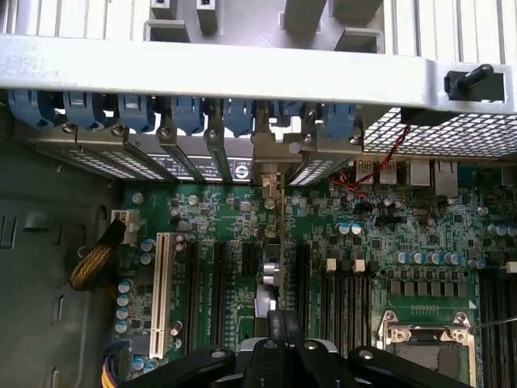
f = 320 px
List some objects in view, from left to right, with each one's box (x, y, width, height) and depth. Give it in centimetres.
1. blue plastic clip: [8, 90, 48, 39], 12.1 cm
2. blue plastic clip: [63, 92, 43, 38], 12.2 cm
3. green motherboard: [116, 183, 400, 203], 24.3 cm
4. blue plastic clip: [118, 95, 37, 38], 12.3 cm
5. blue capacitor: [118, 279, 15, 14], 22.7 cm
6. blue capacitor: [132, 356, 13, 15], 22.2 cm
7. blue capacitor: [144, 359, 15, 14], 22.3 cm
8. white PCI slot: [149, 233, 25, 126], 22.3 cm
9. blue plastic clip: [172, 97, 33, 38], 12.4 cm
10. black memory slot: [183, 242, 17, 112], 23.5 cm
11. black memory slot: [211, 242, 16, 104], 23.7 cm
12. blue plastic clip: [223, 99, 30, 38], 12.6 cm
13. black memory slot: [241, 242, 15, 35], 23.6 cm
14. black memory slot: [296, 243, 15, 91], 23.7 cm
15. black memory slot: [320, 270, 14, 71], 23.9 cm
16. blue plastic clip: [322, 103, 33, 37], 12.5 cm
17. red wire: [330, 125, 80, 77], 24.0 cm
18. black memory slot: [334, 271, 12, 84], 23.7 cm
19. black memory slot: [480, 272, 37, 116], 24.2 cm

